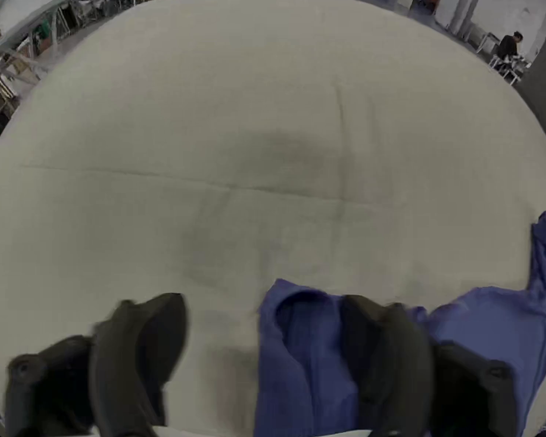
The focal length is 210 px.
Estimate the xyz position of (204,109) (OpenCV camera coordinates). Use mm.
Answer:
(-68, -108, 182)

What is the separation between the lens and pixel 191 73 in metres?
0.191

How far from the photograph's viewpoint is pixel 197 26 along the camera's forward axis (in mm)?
215

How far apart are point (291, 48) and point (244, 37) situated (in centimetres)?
7.0

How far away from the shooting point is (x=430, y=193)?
21.7 cm

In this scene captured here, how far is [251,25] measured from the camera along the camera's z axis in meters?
0.220

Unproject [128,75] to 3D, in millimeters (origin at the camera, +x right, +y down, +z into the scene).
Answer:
(-192, -188, 189)

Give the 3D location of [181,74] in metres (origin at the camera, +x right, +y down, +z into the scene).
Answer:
(-0.106, -0.167, 0.190)

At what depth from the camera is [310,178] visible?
187 mm

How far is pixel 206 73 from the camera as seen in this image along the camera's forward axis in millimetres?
192

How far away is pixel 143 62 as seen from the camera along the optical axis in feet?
0.637

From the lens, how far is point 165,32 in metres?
0.210

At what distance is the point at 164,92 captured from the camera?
0.181m
